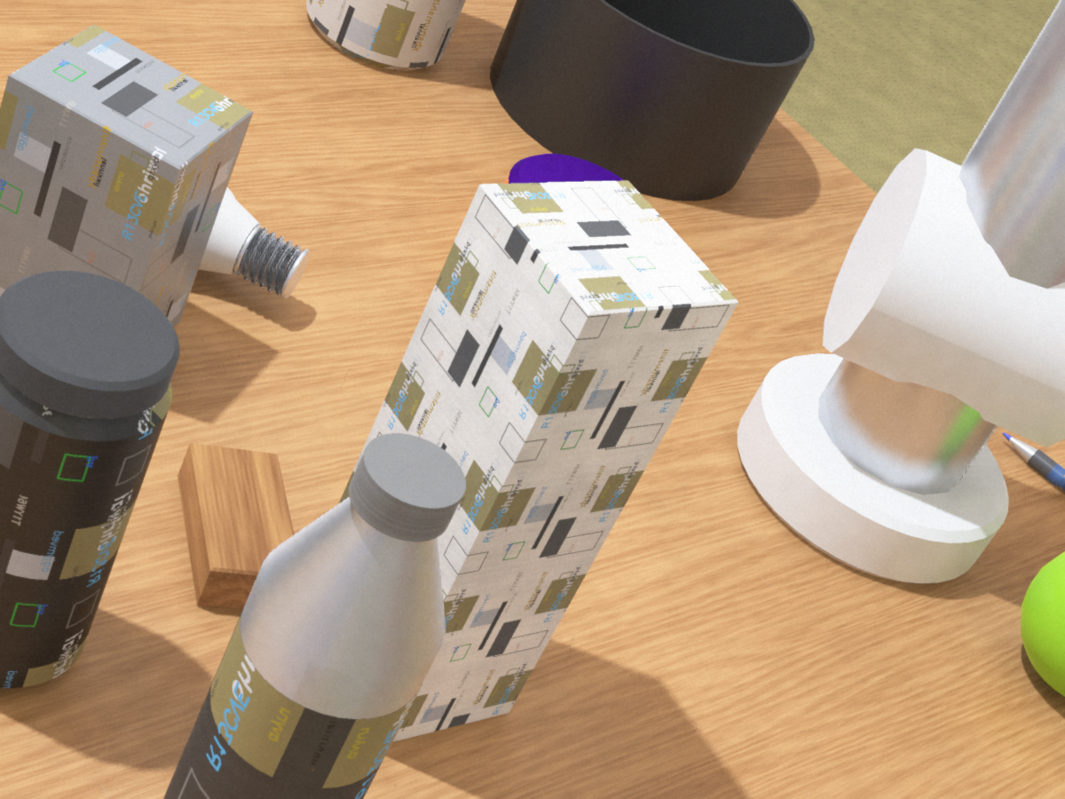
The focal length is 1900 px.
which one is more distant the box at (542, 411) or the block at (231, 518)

The block

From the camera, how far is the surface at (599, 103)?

Roughly 1061 millimetres

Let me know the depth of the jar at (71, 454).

Roughly 575 millimetres

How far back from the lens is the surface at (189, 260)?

Roughly 797 millimetres

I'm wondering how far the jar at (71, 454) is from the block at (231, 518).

Roughly 150 millimetres

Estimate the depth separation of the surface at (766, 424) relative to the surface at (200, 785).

Roughly 319 millimetres

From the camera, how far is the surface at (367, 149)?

Roughly 1011 millimetres

